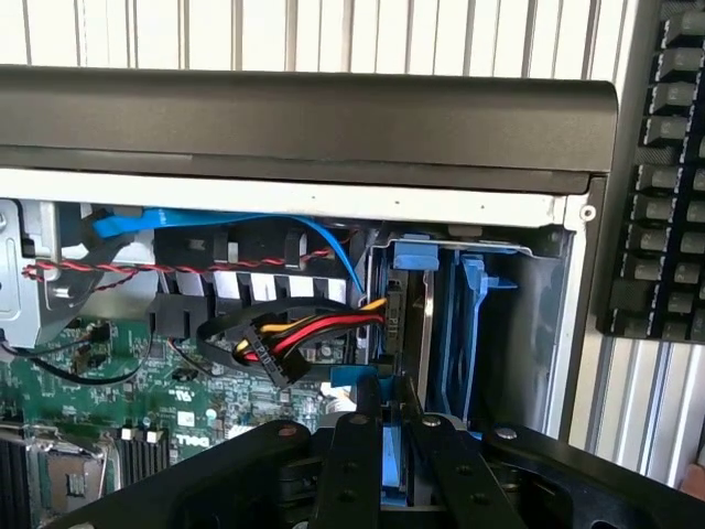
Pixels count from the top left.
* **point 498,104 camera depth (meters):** 0.139
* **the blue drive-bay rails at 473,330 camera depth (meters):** 0.188
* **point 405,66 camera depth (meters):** 0.304
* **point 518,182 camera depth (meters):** 0.140
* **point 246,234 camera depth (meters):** 0.223
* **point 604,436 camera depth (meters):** 0.332
